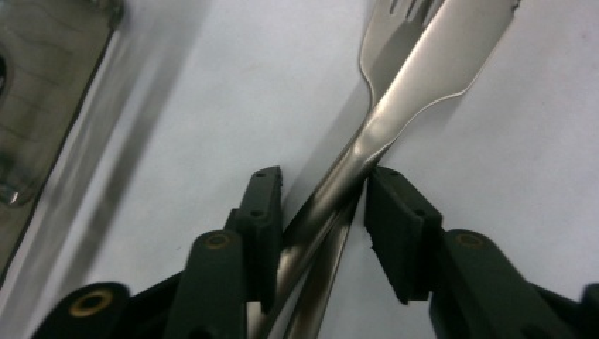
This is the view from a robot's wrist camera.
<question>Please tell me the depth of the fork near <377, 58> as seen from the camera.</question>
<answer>Somewhere near 10.4 centimetres.</answer>
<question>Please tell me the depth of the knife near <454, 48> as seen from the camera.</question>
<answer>Somewhere near 10.1 centimetres.</answer>
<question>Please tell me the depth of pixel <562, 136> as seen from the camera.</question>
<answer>Somewhere near 10.7 centimetres.</answer>
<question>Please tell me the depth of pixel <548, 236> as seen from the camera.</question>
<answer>Somewhere near 10.8 centimetres.</answer>
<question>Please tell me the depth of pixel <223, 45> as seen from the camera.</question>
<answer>Somewhere near 10.6 centimetres.</answer>
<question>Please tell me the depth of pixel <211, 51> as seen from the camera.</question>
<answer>Somewhere near 10.6 centimetres.</answer>
